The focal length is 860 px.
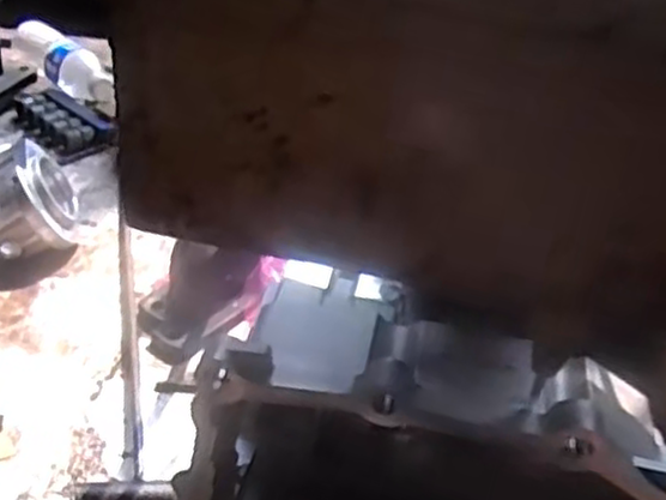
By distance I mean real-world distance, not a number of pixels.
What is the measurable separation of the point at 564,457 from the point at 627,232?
15.6 cm

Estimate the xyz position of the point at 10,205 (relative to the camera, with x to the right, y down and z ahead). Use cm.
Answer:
(-30.7, -4.3, 77.7)

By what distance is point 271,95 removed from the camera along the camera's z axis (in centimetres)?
23.9

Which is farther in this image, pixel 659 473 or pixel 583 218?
pixel 659 473

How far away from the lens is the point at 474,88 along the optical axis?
23.1 centimetres

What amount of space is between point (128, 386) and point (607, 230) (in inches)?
19.57

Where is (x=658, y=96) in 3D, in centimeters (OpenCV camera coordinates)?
(7.5, -3.6, 22.4)

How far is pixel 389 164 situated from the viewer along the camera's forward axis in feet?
0.820

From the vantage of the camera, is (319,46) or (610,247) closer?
(319,46)

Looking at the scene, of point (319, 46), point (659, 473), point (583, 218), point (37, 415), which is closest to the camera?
point (319, 46)

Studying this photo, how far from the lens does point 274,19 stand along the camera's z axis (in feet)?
0.735

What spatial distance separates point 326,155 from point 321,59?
0.030 m

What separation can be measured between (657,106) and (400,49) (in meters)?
0.062

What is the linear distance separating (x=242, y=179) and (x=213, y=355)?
0.486 feet

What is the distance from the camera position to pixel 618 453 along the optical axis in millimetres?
376

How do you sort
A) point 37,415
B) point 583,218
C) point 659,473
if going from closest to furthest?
point 583,218 → point 659,473 → point 37,415

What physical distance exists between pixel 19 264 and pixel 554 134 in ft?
2.210

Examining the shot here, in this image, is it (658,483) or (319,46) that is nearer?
(319,46)

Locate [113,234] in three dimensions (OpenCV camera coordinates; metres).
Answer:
(-0.229, -0.016, 0.863)

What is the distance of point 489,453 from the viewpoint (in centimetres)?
47.7

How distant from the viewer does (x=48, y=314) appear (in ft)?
2.461

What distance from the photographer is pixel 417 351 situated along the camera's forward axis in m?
0.425

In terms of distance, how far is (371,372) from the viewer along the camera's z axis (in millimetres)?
388
